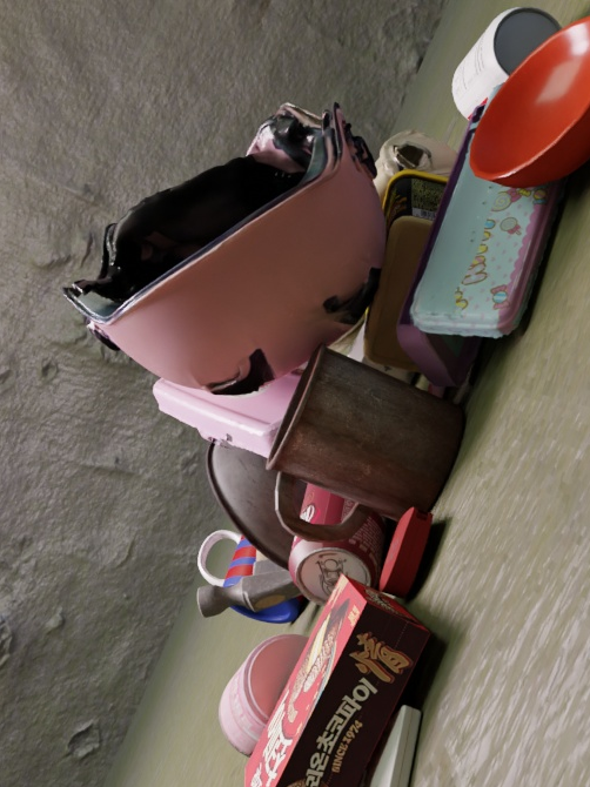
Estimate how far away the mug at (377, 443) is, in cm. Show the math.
Endpoints: (288, 405), (451, 473)
Real size ~ 11.5 cm
Size in pixels = sqrt((451 - 288)**2 + (473 - 405)**2) = 177 px
Focal length ~ 1080 px
Distance = focal length * real size / size in pixels = 1080 * 11.5 / 177 = 70.2 cm
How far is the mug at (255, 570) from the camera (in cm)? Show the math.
Endpoints: (197, 601), (306, 601)
Real size ~ 10.2 cm
Size in pixels = 306 - 197 = 109 px
Distance = focal length * real size / size in pixels = 1080 * 10.2 / 109 = 101.1 cm
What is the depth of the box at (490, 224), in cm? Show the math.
Endpoints: (494, 97), (407, 353)
Real size ~ 18.2 cm
Size in pixels = sqrt((494 - 407)**2 + (353 - 97)**2) = 270 px
Distance = focal length * real size / size in pixels = 1080 * 18.2 / 270 = 72.8 cm
